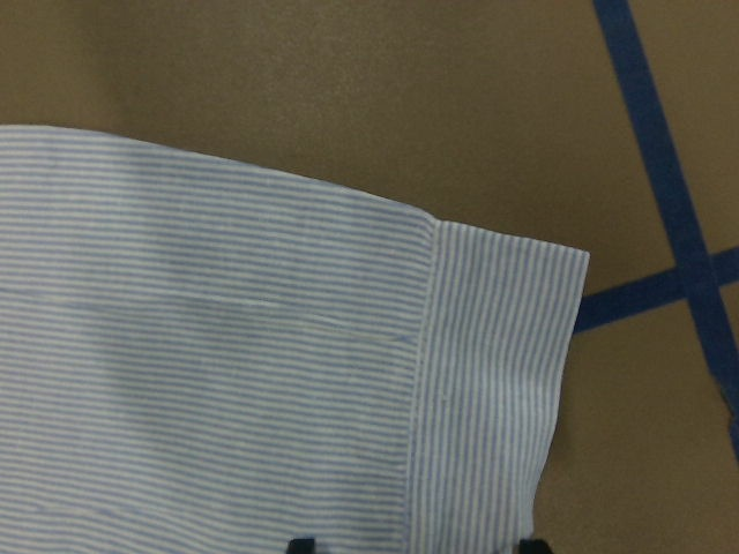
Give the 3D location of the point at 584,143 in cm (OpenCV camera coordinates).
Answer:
(6.5, -4.0, 16.2)

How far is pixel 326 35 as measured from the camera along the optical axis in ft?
0.54

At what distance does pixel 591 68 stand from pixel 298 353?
12.4 centimetres

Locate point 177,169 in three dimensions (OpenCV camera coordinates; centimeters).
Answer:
(-6.0, -3.3, 16.6)

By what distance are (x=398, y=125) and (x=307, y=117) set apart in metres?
0.03

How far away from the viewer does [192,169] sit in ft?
0.55

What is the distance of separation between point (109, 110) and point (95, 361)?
0.08 metres

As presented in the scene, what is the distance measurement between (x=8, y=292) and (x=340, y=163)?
0.371ft

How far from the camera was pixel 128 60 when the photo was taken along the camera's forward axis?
0.17 m

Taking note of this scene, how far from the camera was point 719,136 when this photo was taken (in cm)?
16.1

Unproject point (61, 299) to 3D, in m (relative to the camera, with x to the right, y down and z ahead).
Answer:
(-0.098, 0.008, 0.168)

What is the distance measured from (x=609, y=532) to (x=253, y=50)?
18.5 centimetres

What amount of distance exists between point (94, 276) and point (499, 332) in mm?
127

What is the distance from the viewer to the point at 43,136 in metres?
0.17

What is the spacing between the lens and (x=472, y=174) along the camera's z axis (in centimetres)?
16.4

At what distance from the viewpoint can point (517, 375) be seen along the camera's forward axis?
160 millimetres

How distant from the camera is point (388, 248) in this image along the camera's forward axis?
0.16m

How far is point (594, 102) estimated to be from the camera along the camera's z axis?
0.531ft
